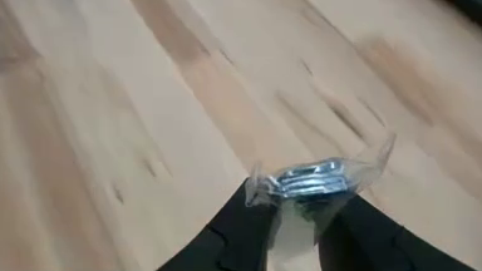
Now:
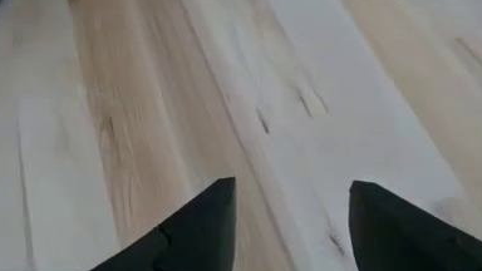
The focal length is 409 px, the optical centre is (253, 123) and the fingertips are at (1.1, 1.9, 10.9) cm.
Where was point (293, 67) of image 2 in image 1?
[143, 141]
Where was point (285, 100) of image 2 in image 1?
[136, 171]
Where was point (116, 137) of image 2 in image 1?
out of view
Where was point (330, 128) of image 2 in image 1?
[174, 190]
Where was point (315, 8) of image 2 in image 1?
[161, 84]
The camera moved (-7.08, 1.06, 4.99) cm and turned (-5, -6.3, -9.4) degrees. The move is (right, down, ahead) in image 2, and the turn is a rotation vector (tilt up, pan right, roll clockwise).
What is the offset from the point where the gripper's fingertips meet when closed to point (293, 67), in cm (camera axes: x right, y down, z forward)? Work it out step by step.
Match in image 1: (143, 141)
Lens distortion: small
Corrected for the turn = (143, 141) rotated by (5, 6.3, 9.4) degrees = (191, 91)
Shift in x = 191 − 293 = -102 px
Pixels from centre = 191 − 253 = -62 px
Depth = (focal length × move right − pixels from centre × move ahead) ÷ shift = (409 × (-7.08) − (-62) × 4.99) ÷ (-102) = (-2895.72 − (-309.38)) ÷ (-102) = -2586.34 ÷ (-102) = 25.4 cm
Right of the camera = (x − centre x) × depth ÷ focal length = (293 − 253) × 25.4 ÷ 409 = 2.5 cm
Down from the camera = (y − centre y) × depth ÷ focal length = (67 − 123) × 25.4 ÷ 409 = -3.5 cm
From the fingertips = (right, down, depth) − fingertips = (2.5, -3.5, 25.4) − (1.1, 1.9, 10.9) = (1.4, -5.4, 14.5) cm
If I closed now, would that point be between the fingertips? no
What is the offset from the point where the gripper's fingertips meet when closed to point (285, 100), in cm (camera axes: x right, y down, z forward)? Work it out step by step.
Match in image 1: (136, 171)
Lens distortion: small
Corrected for the turn = (136, 171) rotated by (5, 6.3, 9.4) degrees = (180, 119)
Shift in x = 180 − 285 = -105 px
Pixels from centre = 180 − 253 = -73 px
Depth = (focal length × move right − pixels from centre × move ahead) ÷ shift = (409 × (-7.08) − (-73) × 4.99) ÷ (-105) = (-2895.72 − (-364.27)) ÷ (-105) = -2531.45 ÷ (-105) = 24.1 cm
Right of the camera = (x − centre x) × depth ÷ focal length = (285 − 253) × 24.1 ÷ 409 = 1.9 cm
Down from the camera = (y − centre y) × depth ÷ focal length = (100 − 123) × 24.1 ÷ 409 = -1.4 cm
From the fingertips = (right, down, depth) − fingertips = (1.9, -1.4, 24.1) − (1.1, 1.9, 10.9) = (0.8, -3.3, 13.2) cm
If I closed now, would that point be between the fingertips? no
